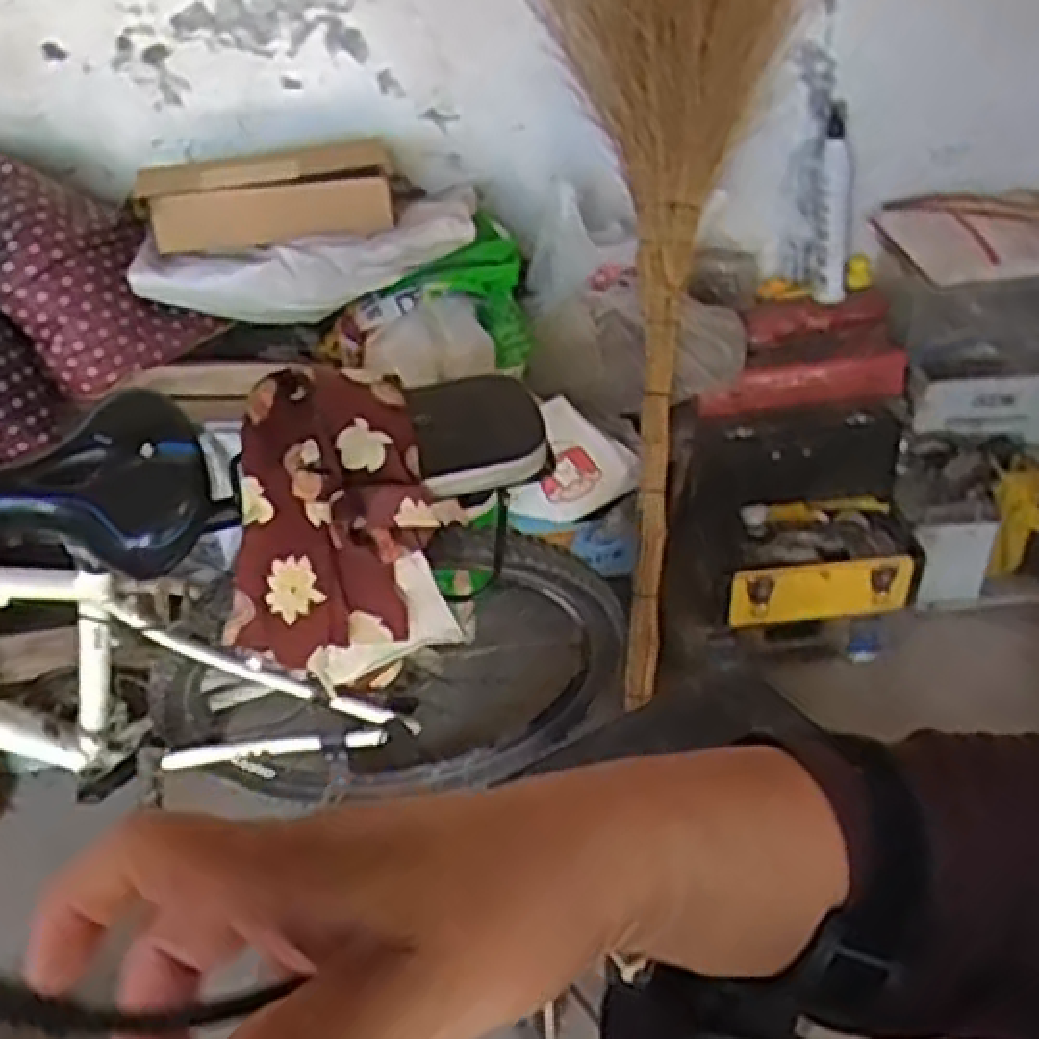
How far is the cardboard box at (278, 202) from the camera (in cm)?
161.1
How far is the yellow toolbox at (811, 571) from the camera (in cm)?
188.9
